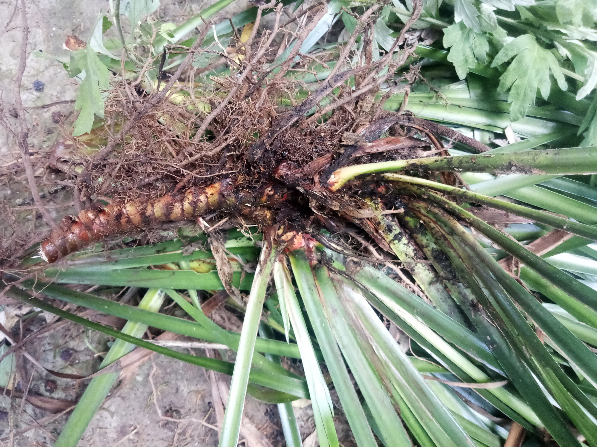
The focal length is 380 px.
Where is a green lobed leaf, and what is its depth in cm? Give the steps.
Pixel: (91, 92)
Opposite edges: (82, 133), (94, 51)
Size in pixels = √((94 − 82)² + (133 − 51)²) = 83 px
Real size ≈ 6.0 cm
Distance from the camera = focal length × real size / size in pixels = 380 × 6.0 / 83 = 27.5 cm
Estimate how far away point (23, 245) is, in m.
0.359
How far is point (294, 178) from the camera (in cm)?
34.3
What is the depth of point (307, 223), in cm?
36.8
